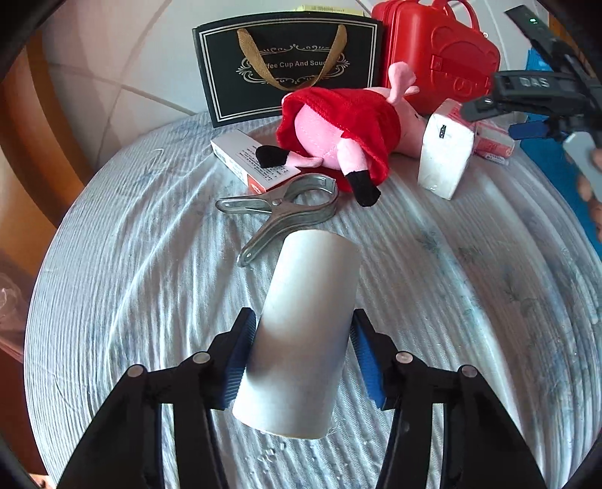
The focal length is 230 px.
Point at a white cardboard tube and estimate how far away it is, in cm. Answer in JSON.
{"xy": [304, 331], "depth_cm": 9.1}
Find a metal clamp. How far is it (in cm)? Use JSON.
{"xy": [286, 211], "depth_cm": 18.1}
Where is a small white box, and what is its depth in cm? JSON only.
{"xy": [252, 158], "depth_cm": 21.6}
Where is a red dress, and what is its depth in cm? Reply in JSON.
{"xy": [370, 119], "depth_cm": 16.0}
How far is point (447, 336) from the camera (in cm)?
13.6
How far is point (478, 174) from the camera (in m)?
0.244
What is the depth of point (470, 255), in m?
0.173
